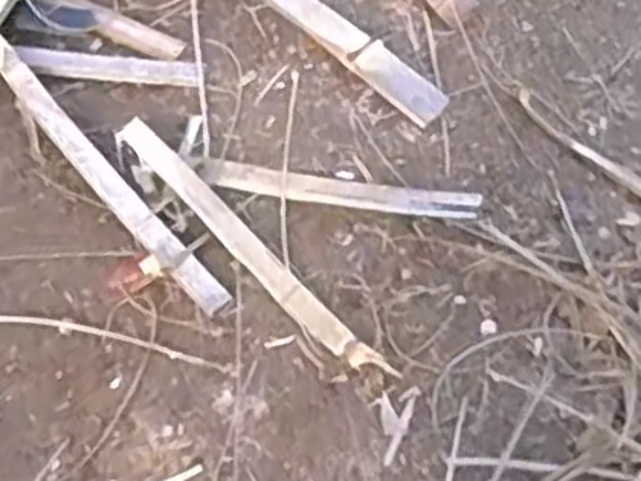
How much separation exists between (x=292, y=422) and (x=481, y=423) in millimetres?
158

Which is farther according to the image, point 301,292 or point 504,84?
point 504,84

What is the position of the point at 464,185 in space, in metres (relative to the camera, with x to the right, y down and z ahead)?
(0.143, -0.055, 0.926)

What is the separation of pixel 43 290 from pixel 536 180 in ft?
1.602

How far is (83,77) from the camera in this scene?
3.299ft

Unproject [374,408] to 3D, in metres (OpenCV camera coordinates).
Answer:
(0.046, 0.141, 0.807)

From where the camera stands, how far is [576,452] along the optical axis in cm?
78.4

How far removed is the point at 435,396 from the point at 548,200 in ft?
0.762

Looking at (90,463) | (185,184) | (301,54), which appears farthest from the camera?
(301,54)

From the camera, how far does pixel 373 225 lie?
0.901 metres

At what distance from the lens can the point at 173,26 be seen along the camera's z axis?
1069mm

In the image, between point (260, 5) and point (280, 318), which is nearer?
point (280, 318)

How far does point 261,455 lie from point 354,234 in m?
0.227

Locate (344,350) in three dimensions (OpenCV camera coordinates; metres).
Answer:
(0.021, 0.095, 0.832)

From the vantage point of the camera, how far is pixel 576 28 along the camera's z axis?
102.9cm

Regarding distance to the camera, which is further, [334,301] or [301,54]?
[301,54]

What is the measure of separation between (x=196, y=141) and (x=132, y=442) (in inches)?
12.59

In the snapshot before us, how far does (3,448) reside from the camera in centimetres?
81.5

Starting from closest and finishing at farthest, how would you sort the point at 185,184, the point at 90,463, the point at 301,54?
the point at 90,463 < the point at 185,184 < the point at 301,54

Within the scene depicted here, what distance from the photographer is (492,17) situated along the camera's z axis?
1.041 m

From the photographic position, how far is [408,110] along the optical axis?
966 mm

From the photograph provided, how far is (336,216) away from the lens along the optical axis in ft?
2.981

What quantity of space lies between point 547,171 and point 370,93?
0.200 meters
